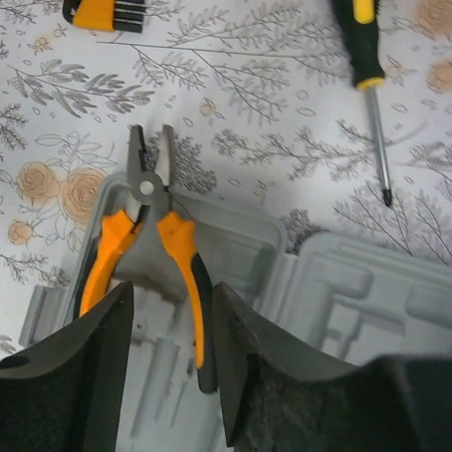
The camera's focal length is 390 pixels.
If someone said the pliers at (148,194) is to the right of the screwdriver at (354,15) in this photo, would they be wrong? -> yes
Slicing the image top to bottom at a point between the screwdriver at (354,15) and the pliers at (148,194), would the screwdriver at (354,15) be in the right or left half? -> right
